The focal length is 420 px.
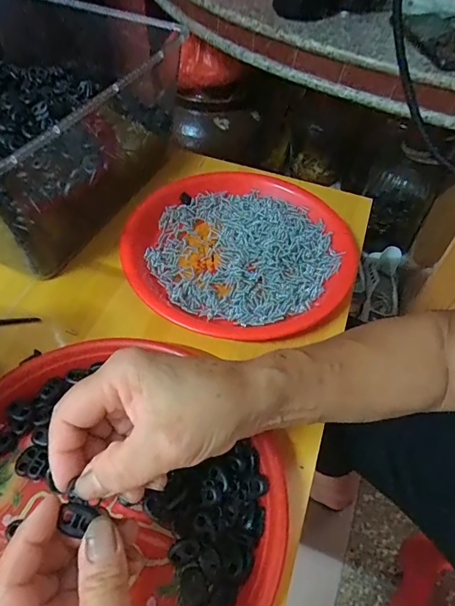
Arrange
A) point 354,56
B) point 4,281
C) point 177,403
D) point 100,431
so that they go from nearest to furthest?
point 177,403 < point 100,431 < point 4,281 < point 354,56

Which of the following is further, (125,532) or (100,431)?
(125,532)

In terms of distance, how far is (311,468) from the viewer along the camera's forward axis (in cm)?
31.7

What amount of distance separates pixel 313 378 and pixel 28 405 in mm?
214

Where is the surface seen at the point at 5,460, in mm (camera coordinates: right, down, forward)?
(-161, 114, 305)

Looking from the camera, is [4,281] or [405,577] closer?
[4,281]

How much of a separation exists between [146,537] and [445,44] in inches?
31.99

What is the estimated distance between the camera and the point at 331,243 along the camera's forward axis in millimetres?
444

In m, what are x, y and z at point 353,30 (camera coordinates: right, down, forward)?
(0.177, -0.383, 0.591)

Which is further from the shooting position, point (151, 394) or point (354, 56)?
point (354, 56)

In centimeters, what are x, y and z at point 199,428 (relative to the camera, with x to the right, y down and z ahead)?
(-1.4, 6.0, 20.2)

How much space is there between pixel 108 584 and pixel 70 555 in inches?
1.39

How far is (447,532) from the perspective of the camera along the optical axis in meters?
0.399

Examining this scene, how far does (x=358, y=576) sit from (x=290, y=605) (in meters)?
0.132

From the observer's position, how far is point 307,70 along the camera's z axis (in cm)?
61.1

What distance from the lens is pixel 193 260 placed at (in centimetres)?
43.3

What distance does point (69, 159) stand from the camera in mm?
409

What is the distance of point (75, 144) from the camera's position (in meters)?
0.425

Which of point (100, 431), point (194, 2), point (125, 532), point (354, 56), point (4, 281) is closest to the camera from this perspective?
point (100, 431)

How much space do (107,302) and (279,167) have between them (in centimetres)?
100.3

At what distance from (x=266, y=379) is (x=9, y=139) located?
357mm

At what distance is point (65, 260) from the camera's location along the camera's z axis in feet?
1.341

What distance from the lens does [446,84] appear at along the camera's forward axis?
0.550 meters
